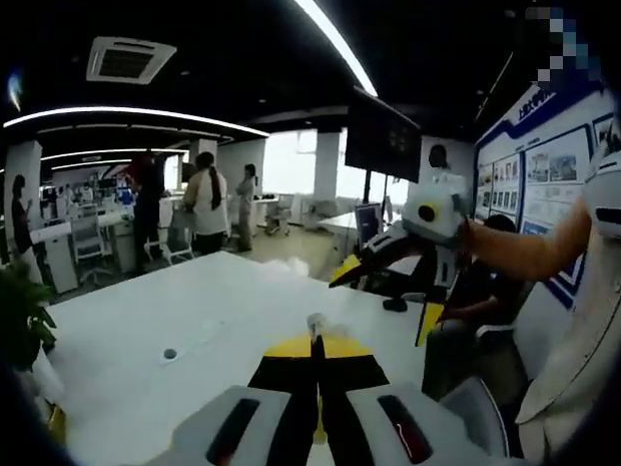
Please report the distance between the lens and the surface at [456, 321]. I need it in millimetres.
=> 878
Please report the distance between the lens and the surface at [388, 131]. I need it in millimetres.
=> 864
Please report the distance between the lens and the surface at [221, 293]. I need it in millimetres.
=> 778
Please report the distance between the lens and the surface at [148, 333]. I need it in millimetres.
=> 458
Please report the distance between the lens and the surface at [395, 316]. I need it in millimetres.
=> 681
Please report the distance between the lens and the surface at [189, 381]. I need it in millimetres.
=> 346
